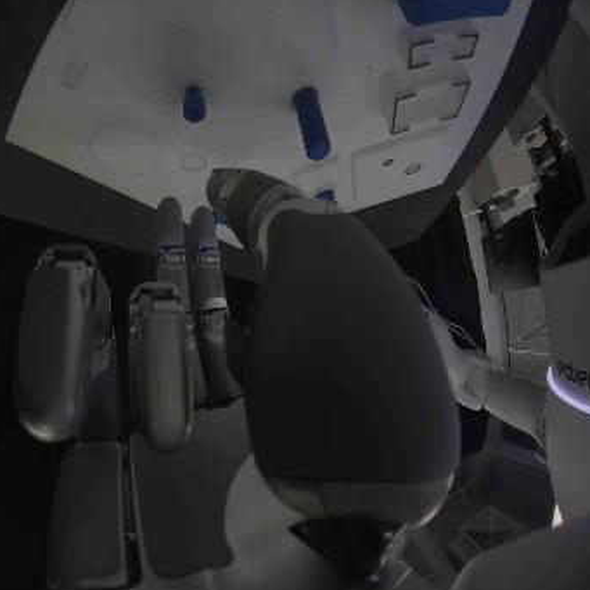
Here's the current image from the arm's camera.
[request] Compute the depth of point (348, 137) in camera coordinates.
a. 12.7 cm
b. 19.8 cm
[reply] b.
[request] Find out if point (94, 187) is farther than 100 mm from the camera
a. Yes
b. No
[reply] a.
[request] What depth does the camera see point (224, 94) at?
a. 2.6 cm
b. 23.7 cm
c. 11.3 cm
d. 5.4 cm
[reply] c.
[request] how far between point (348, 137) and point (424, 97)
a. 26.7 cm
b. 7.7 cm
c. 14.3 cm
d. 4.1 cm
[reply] b.
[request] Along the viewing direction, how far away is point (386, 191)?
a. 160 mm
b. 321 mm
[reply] b.
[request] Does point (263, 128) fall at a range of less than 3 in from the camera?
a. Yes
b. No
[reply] b.
